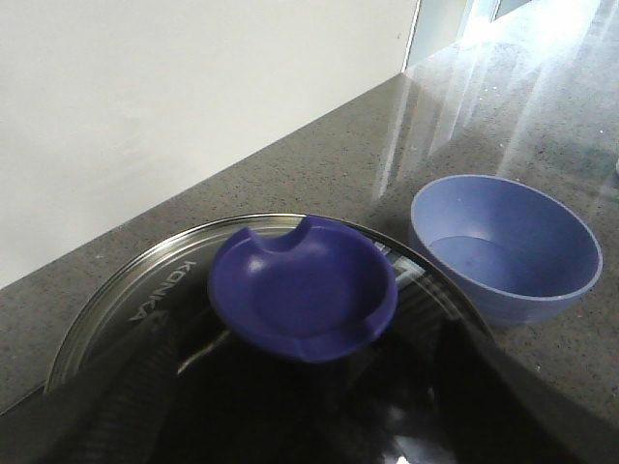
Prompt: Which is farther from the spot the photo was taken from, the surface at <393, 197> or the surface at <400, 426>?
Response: surface at <393, 197>

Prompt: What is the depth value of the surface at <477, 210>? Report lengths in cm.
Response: 45.0

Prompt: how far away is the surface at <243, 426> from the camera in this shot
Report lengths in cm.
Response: 15.8

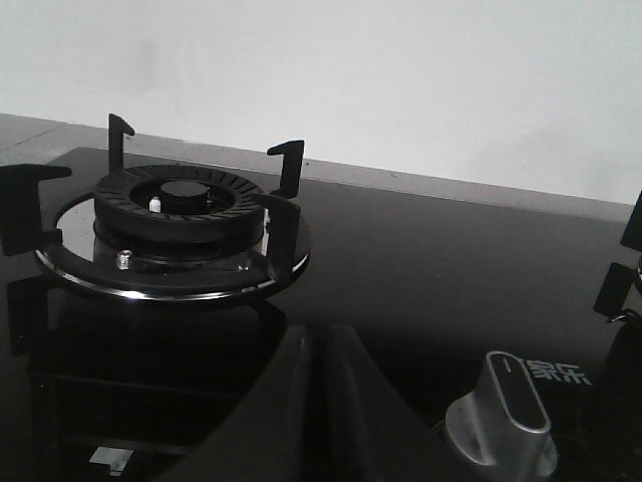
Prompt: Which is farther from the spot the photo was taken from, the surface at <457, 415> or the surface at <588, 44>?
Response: surface at <588, 44>

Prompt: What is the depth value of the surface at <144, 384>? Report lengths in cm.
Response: 21.8

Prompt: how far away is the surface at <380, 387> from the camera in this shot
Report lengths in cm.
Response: 8.6

